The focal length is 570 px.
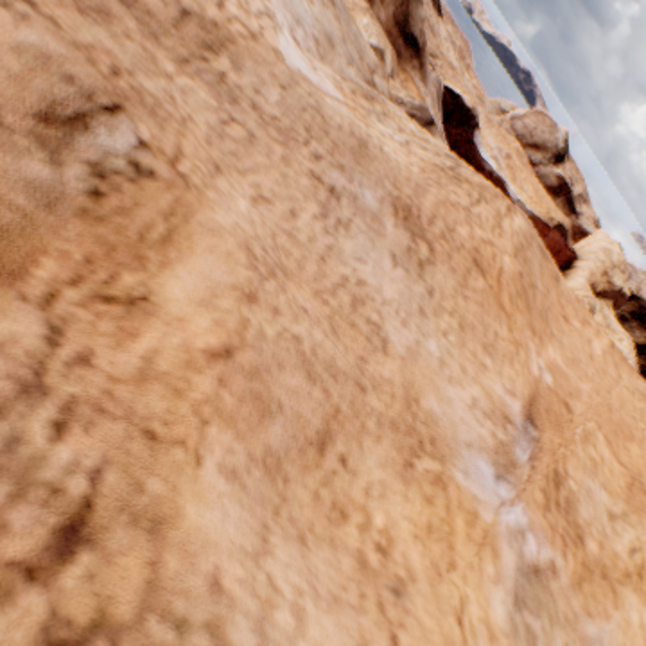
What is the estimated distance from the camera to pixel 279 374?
199 inches

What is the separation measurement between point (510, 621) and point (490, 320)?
4.00 metres

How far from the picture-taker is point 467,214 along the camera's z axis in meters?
9.24

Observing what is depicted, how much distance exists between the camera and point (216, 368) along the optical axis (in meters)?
4.45

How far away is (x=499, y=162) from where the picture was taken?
36.2 metres

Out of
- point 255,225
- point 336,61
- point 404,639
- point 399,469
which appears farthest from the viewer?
point 336,61

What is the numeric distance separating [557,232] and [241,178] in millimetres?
35265

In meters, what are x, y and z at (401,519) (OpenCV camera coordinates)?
(0.73, 1.85, 5.15)

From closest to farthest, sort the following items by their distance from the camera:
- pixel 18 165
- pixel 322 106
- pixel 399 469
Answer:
pixel 18 165
pixel 399 469
pixel 322 106

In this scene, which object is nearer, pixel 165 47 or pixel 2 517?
pixel 2 517

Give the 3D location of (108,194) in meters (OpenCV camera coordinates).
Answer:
(-1.79, -1.02, 5.02)

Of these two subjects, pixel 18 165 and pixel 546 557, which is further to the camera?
pixel 546 557

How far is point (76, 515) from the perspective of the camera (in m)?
3.10

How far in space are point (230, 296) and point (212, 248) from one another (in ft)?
1.85

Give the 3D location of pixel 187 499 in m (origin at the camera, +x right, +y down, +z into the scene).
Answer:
(-0.87, 1.15, 3.54)

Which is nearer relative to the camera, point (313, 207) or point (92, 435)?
point (92, 435)

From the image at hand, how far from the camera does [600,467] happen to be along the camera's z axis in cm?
818

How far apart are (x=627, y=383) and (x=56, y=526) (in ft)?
33.0

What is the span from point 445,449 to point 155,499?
3.67 metres

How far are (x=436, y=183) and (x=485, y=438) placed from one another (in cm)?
437

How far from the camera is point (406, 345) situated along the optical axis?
683 cm

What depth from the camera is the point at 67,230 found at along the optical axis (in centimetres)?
471

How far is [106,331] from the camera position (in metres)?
4.22
